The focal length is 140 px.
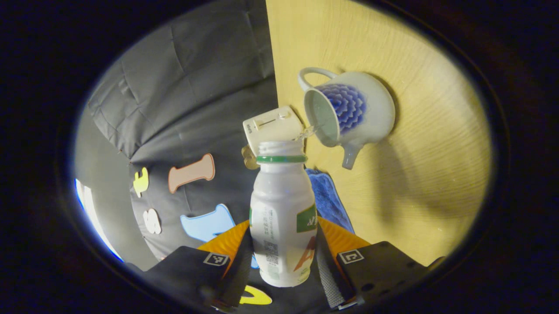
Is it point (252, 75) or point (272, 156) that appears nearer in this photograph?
point (272, 156)

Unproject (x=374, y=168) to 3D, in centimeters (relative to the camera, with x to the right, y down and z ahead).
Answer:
(14.9, 1.8, 17.9)

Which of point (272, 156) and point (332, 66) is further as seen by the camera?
point (332, 66)

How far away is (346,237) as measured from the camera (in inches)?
3.29

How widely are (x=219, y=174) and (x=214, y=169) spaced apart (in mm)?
38

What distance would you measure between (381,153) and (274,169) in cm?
15.9

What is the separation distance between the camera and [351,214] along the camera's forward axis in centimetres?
28.1

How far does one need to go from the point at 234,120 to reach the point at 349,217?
651mm

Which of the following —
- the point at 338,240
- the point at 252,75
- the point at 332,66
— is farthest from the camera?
the point at 252,75

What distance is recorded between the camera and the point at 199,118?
23.68 inches

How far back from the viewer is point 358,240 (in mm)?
76

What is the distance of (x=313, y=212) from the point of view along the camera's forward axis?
0.319ft

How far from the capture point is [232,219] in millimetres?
465

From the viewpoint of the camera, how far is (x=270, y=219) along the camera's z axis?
0.286 ft

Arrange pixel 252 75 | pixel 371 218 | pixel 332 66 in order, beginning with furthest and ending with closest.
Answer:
1. pixel 252 75
2. pixel 371 218
3. pixel 332 66

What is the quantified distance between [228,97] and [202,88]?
5.81 inches

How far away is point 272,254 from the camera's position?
85mm

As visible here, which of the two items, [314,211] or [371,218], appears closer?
[314,211]

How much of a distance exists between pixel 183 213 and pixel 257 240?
60.8 cm

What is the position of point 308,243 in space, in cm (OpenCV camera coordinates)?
(2.4, 7.9, 9.1)

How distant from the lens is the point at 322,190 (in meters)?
0.353

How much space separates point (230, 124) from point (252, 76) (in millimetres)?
286

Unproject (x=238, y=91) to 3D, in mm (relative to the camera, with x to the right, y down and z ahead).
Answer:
(-198, -370, 578)
